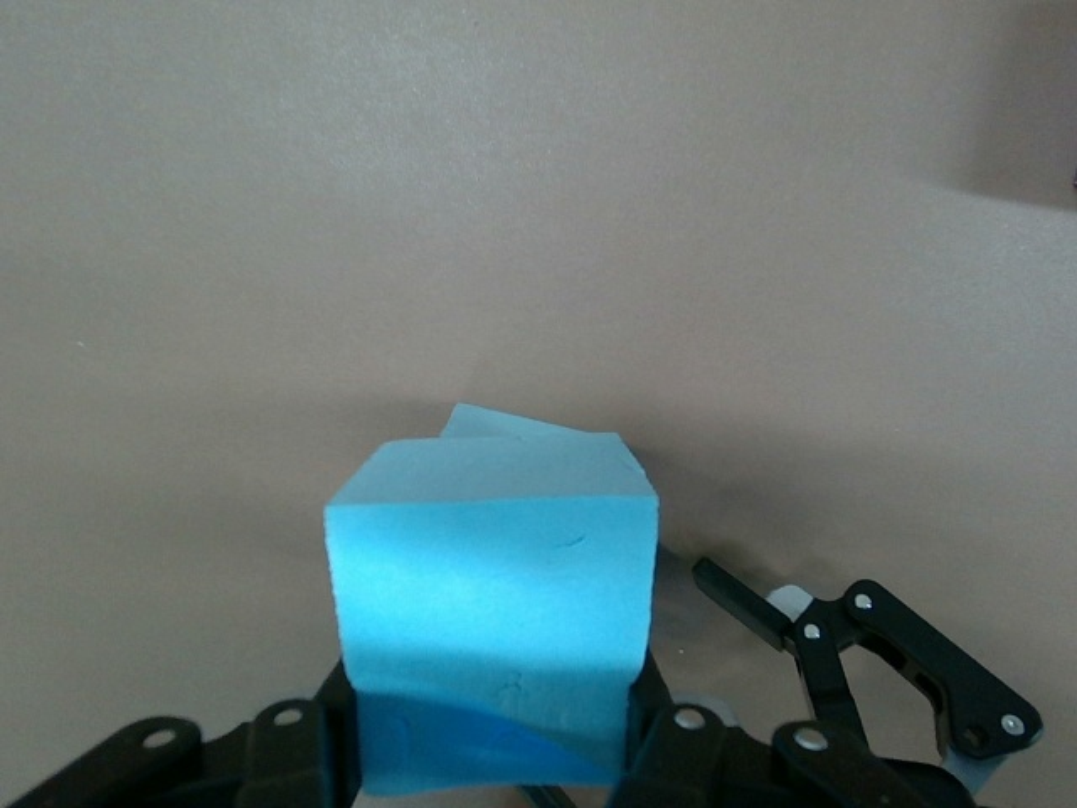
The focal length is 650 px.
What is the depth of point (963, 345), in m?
0.232
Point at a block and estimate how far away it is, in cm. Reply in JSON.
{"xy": [492, 546], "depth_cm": 11.3}
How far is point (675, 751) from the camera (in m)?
0.104
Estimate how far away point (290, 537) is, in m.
0.256
